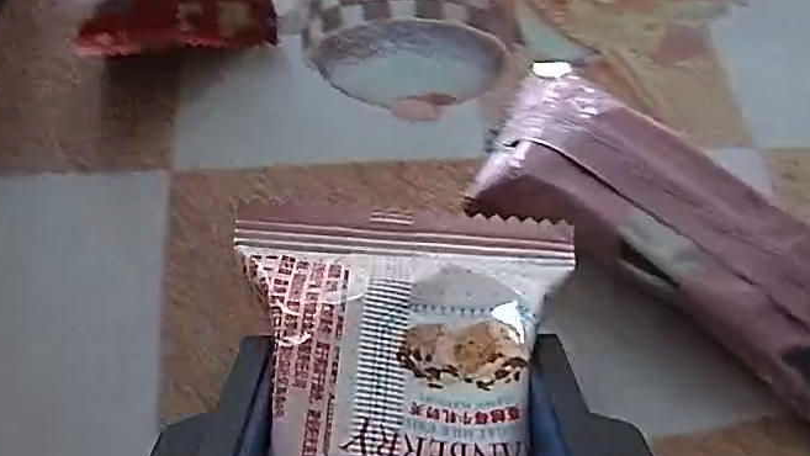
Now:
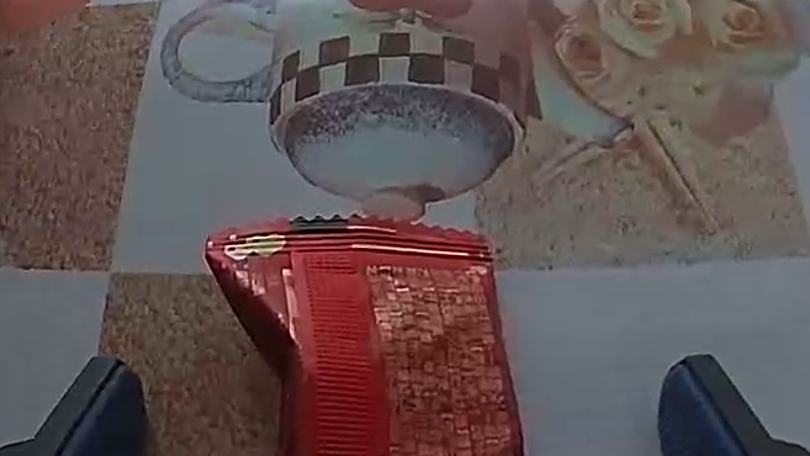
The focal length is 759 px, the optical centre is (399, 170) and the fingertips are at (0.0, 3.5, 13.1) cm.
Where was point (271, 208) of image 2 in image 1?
[313, 116]
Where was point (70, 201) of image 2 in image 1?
[128, 118]
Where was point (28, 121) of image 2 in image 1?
[79, 58]
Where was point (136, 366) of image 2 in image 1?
[204, 244]
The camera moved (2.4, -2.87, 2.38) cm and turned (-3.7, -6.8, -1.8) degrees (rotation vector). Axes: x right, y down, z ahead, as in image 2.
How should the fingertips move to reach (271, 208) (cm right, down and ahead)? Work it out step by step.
In image 1: (313, 116)
Lens distortion: small
With the camera's turn undone = (313, 116) rotated by (3.7, 6.8, 1.8) degrees = (406, 66)
Disparity in y = 66 - 208 = -142 px
Pixels from centre = 66 - 170 = -104 px
Depth = (focal length * move down - pixels from centre * move ahead) / disparity = (759 * (-2.87) - (-104) * 2.38) / (-142) = (-2178.33 - (-247.52)) / (-142) = -1930.81 / (-142) = 13.6 cm
Right of the camera = (x - centre x) * depth / focal length = (271 - 399) * 13.6 / 759 = -2.3 cm
Down from the camera = (y - centre y) * depth / focal length = (208 - 170) * 13.6 / 759 = 0.7 cm
Offset = (right, down, depth) - fingertips = (-2.3, 0.7, 13.6) - (0.0, 3.5, 13.1) = (-2.3, -2.8, 0.5) cm
Between the fingers? no
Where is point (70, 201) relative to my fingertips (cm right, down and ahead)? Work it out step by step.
In image 1: (128, 118)
Lens distortion: large, but it mostly cancels out here
With the camera's turn undone = (128, 118) rotated by (3.7, 6.8, 1.8) degrees = (227, 64)
Disparity in x = 227 - 70 = 157 px
Pixels from centre = 227 - 399 = -172 px
Depth = (focal length * move right - pixels from centre * move ahead) / disparity = (759 * 2.4 - (-172) * 2.38) / 157 = (1821.6 - (-409.36)) / 157 = 2230.96 / 157 = 14.2 cm
Right of the camera ≈ -6.6 cm
Down from the camera ≈ 0.6 cm
Offset = (right, down, depth) - fingertips = (-6.6, 0.6, 14.2) - (0.0, 3.5, 13.1) = (-6.6, -2.9, 1.1) cm
Between the fingers? no
